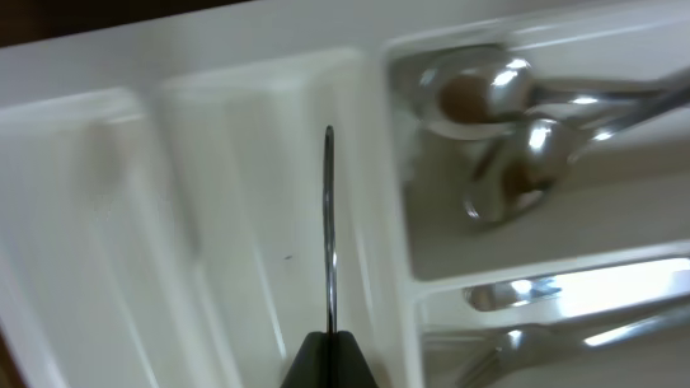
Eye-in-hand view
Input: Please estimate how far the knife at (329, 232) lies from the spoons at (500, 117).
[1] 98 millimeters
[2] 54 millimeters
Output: 1
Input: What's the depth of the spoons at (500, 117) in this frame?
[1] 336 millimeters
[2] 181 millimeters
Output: 2
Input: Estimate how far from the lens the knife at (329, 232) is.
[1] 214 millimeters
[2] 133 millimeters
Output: 1
